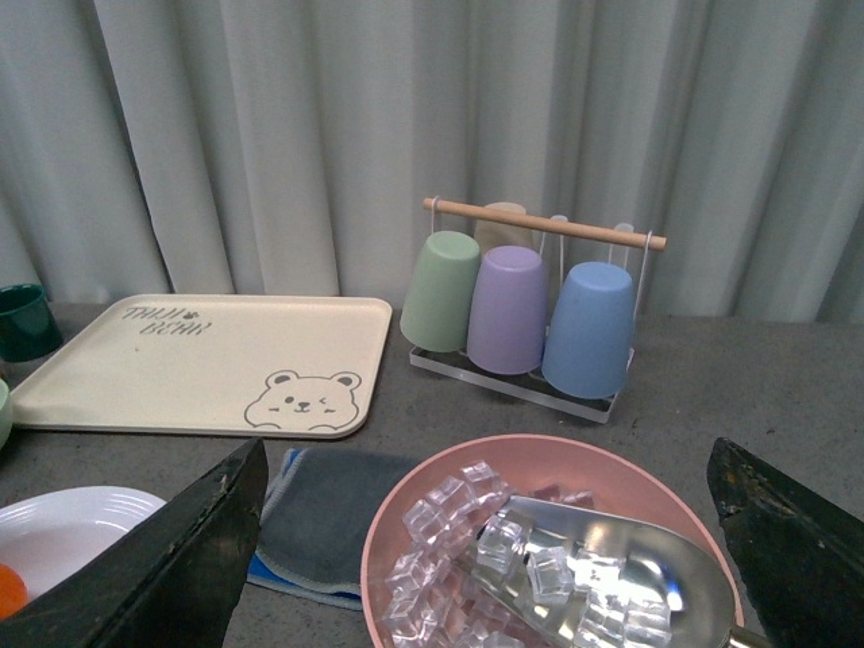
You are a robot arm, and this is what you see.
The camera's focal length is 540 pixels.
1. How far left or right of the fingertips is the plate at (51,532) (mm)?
Should be 298mm left.
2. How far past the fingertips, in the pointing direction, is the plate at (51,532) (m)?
The plate at (51,532) is 0.196m ahead.
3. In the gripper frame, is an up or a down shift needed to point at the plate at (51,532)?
Move down.
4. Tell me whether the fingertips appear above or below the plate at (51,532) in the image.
The fingertips appear above the plate at (51,532) in the image.
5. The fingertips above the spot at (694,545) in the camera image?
Yes.
